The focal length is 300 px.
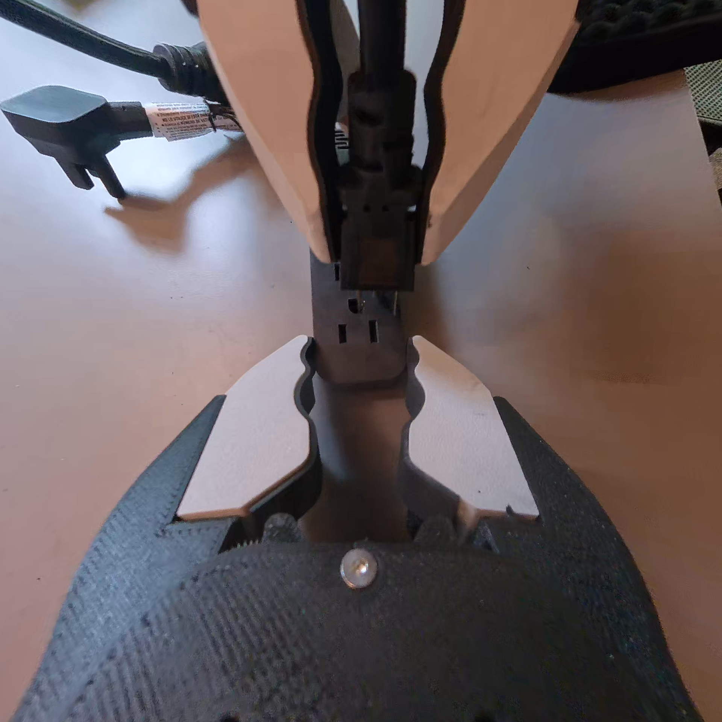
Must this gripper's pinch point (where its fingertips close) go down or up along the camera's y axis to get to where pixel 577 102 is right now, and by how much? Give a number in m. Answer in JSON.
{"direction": "up", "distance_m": 0.150}

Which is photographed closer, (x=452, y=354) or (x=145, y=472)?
(x=145, y=472)

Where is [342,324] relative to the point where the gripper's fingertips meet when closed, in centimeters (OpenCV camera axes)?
(-0.8, -0.7, -1.5)

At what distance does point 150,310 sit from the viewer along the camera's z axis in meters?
0.159

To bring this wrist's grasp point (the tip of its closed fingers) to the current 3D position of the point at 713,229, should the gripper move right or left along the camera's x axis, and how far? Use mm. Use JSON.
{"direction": "right", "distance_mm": 190}

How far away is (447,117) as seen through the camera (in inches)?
2.61

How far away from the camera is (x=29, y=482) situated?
139mm

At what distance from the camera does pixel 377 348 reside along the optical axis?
0.417ft

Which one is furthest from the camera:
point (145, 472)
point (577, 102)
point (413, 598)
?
point (577, 102)

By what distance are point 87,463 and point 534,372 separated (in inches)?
8.49

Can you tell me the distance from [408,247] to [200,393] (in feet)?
0.394

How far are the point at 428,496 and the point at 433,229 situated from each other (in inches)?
2.71

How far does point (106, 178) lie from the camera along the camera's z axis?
16.2 centimetres

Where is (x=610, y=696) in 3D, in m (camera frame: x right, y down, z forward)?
(0.031, 0.042, 0.038)

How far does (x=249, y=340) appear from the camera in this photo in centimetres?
15.4

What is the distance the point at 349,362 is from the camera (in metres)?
0.126

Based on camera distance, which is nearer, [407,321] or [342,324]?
[342,324]

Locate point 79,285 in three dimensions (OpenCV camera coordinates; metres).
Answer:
(-0.152, -0.040, 0.163)

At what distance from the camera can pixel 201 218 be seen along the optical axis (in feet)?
0.565

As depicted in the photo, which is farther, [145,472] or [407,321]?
[407,321]

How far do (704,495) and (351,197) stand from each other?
191 millimetres

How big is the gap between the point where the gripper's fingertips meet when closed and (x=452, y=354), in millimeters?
47

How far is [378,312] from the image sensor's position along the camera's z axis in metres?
0.131

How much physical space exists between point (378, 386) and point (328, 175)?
9.3 centimetres

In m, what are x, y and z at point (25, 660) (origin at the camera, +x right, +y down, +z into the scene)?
(-0.135, 0.121, 0.122)

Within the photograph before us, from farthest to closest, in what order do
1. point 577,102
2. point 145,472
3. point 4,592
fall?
point 577,102, point 4,592, point 145,472

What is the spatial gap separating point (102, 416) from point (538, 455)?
0.183 metres
